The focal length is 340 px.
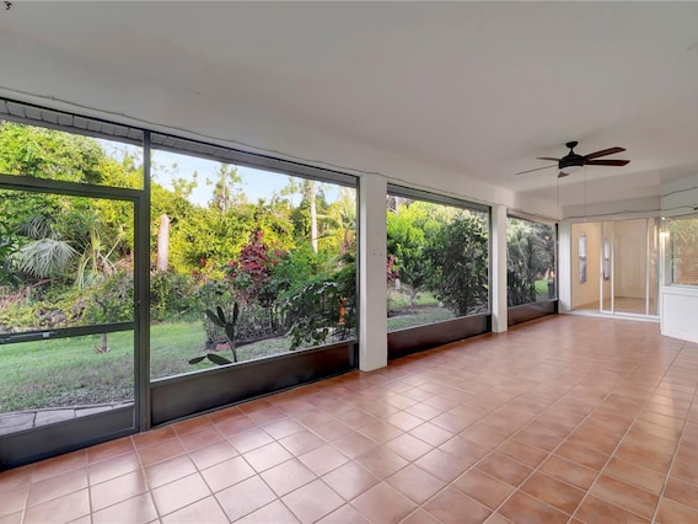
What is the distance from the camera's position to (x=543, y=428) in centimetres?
272

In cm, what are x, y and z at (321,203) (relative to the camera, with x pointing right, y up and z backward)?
(-33, 69, -397)

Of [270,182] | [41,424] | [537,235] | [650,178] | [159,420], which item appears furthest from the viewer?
[537,235]

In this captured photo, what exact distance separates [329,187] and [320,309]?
1463mm

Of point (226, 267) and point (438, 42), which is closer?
point (438, 42)

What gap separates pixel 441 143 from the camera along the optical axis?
13.6 feet

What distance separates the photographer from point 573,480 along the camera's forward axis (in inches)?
82.2

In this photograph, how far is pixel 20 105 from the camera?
228cm

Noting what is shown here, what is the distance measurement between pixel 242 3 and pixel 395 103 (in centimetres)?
157

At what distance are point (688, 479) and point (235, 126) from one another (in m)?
4.22

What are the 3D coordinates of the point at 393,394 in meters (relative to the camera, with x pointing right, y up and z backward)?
(0.46, -1.36, -3.46)

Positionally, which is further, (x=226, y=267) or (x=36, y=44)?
(x=226, y=267)

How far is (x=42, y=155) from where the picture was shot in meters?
2.37

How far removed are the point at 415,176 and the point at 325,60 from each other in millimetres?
2674

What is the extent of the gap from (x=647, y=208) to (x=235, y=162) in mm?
8513

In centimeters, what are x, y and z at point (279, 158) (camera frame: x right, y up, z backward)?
(-72, 107, -347)

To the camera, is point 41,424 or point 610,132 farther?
point 610,132

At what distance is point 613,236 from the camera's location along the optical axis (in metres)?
8.02

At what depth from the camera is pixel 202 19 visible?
6.65ft

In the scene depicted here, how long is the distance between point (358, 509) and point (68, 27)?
133 inches

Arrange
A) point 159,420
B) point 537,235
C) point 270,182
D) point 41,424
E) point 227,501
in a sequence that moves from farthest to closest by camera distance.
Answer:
1. point 537,235
2. point 270,182
3. point 159,420
4. point 41,424
5. point 227,501

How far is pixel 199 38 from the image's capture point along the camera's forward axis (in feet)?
7.23

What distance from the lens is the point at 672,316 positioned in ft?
19.2
